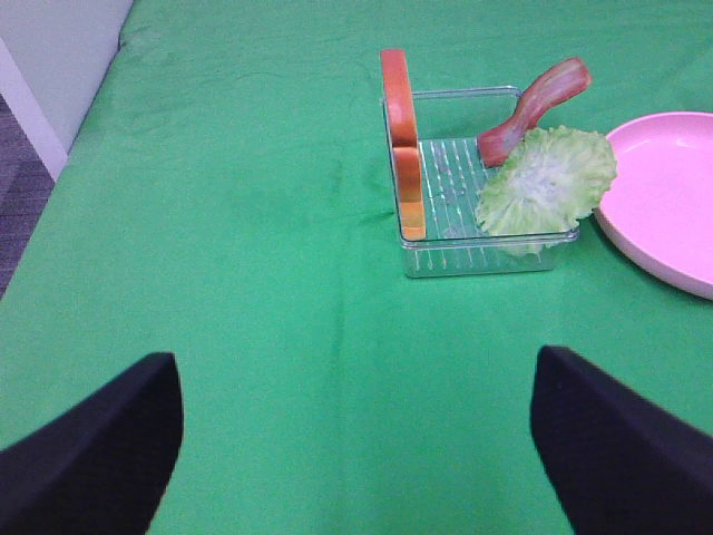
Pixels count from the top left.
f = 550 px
**Question:** In the wrist camera image, what side-to-side and up-down translation aligns the tool tip with the bread at pixel x=403, y=138? Use m.
**Answer:** right 0.038, up 0.006

**Question:** How far is the bread at pixel x=403, y=138 beyond where the jaws currently end, along the gripper axis? Use m.
**Answer:** 0.274

